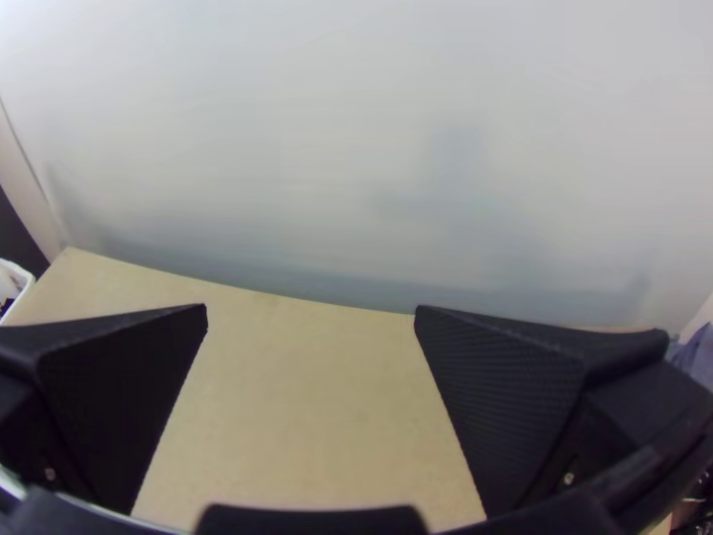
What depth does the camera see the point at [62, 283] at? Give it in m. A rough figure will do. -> 0.53 m.
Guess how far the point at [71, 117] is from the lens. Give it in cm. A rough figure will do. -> 48 cm.
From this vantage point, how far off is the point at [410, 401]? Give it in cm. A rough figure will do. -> 37 cm.
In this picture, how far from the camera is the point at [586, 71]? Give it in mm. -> 278 mm.
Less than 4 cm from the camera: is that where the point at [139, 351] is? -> No.
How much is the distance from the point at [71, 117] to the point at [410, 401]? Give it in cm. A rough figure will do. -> 82 cm.
